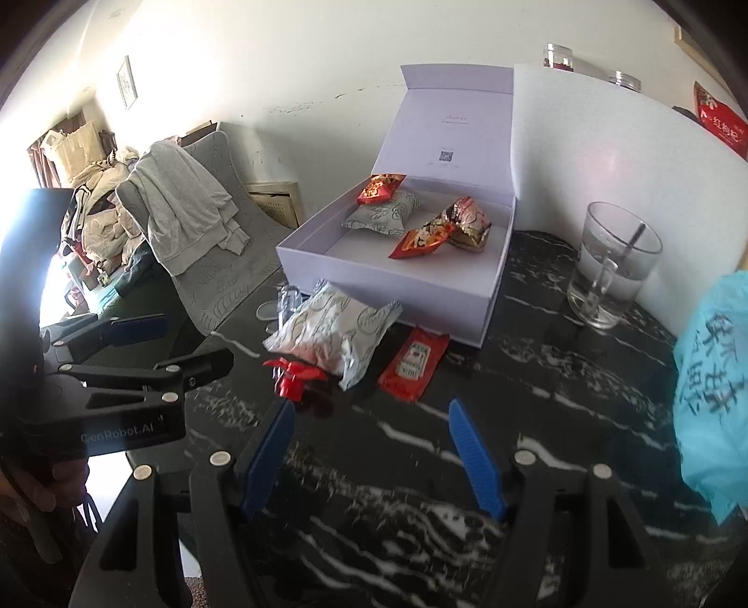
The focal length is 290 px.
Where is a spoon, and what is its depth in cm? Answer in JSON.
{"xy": [613, 264], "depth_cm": 17.2}
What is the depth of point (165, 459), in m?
0.198
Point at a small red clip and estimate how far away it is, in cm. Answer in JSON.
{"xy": [292, 377], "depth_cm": 22.4}
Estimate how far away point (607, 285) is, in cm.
17.5
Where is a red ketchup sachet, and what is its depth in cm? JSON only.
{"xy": [412, 363], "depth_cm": 23.6}
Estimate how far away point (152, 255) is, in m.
0.707
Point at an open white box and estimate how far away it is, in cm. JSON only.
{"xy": [388, 285], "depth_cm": 24.8}
